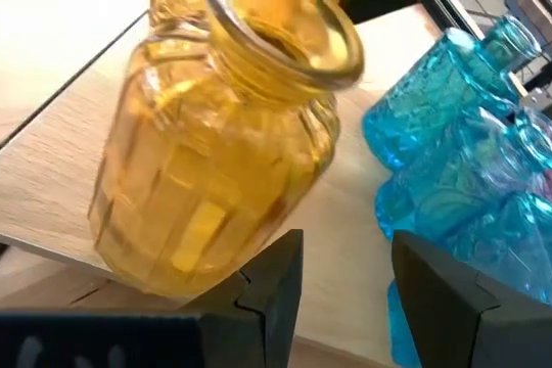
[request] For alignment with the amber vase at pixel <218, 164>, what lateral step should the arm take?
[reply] It's 0.038 m left.
